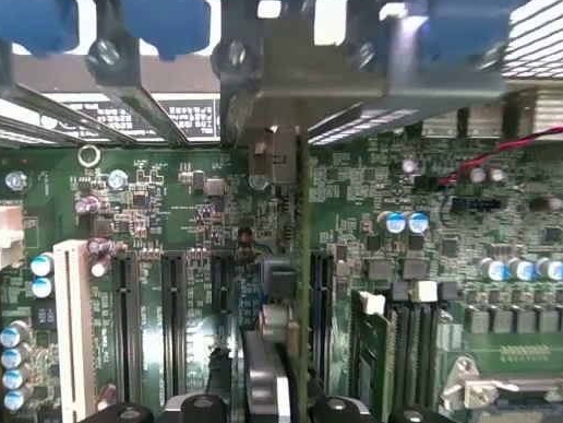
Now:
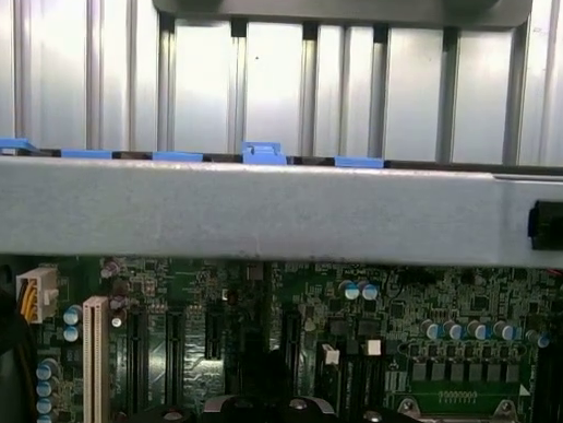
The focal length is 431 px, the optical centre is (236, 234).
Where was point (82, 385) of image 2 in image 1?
[58, 352]
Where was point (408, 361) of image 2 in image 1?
[464, 310]
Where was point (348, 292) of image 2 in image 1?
[391, 224]
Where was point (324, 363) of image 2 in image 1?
[363, 314]
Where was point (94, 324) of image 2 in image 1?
[69, 272]
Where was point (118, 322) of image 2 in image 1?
[100, 271]
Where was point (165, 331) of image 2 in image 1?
[161, 281]
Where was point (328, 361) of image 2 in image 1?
[371, 310]
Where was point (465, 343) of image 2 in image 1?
[533, 287]
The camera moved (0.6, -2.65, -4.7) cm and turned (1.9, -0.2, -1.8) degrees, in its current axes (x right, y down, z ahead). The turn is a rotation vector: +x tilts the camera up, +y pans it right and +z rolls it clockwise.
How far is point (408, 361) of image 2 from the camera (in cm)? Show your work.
Same point in image 1: (464, 310)
Lens distortion: small
Without the rotation = (464, 310) rotated by (-1.9, 0.2, 1.8) degrees = (465, 332)
Disparity in x = 465 − 408 = 57 px
Pixels from centre = 465 − 236 = 229 px
Depth = (focal length × move right − pixels from centre × move ahead) ÷ disparity = (431 × 0.6 − 229 × (-4.7)) ÷ 57 = (258.6 − (-1076.3)) ÷ 57 = 1334.9 ÷ 57 = 23.4 cm
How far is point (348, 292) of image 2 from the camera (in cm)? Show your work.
Same point in image 1: (391, 224)
Lens distortion: small
Without the rotation = (391, 224) rotated by (-1.9, 0.2, 1.8) degrees = (393, 243)
Disparity in y = 243 − 292 = -49 px
Pixels from centre = 243 − 234 = 9 px
Depth = (focal length × move down − pixels from centre × move ahead) ÷ disparity = (431 × (-2.65) − 9 × (-4.7)) ÷ (-49) = (-1142.15 − (-42.3)) ÷ (-49) = -1099.85 ÷ (-49) = 22.4 cm
